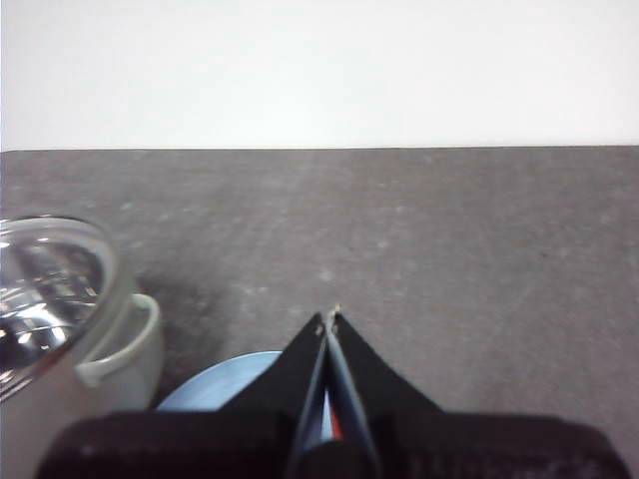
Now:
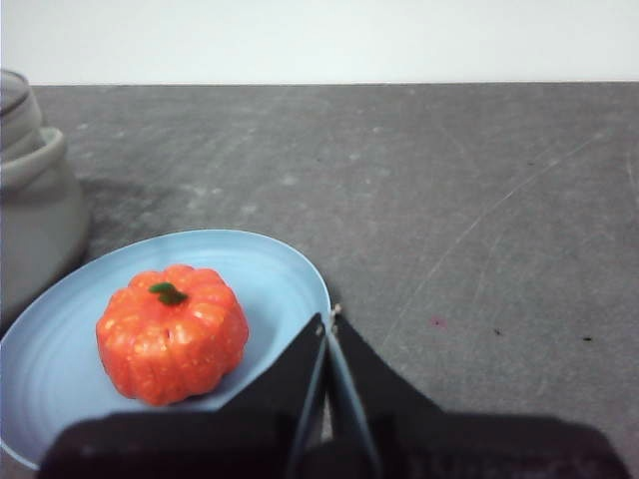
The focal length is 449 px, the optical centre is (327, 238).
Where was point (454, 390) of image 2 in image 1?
out of view
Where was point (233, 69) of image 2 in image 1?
[258, 134]
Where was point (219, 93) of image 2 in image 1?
[247, 160]
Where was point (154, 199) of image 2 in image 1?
[208, 300]
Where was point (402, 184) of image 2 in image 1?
[429, 279]
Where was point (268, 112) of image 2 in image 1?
[296, 186]
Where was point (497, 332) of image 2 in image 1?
hidden
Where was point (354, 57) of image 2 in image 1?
[372, 123]
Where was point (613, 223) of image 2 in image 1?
[618, 328]
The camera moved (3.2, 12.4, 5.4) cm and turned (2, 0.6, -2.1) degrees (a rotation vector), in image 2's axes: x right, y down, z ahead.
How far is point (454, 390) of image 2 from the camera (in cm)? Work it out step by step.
Match in image 1: out of view, so can't triangulate
Depth ~ 25.7 cm
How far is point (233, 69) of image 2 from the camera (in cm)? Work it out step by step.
Match in image 1: (258, 134)
Lens distortion: small
Without the rotation = (258, 134) rotated by (-2, -0.6, 2.1) degrees = (257, 148)
Disparity in y = 148 - 69 = 79 px
Pixels from centre = 148 - 238 = -90 px
Depth = (focal length * move down - pixels from centre * move ahead) / disparity = (449 * 12.4 - (-90) * 5.4) / 79 = (5567.6 - (-486)) / 79 = 6053.6 / 79 = 76.6 cm
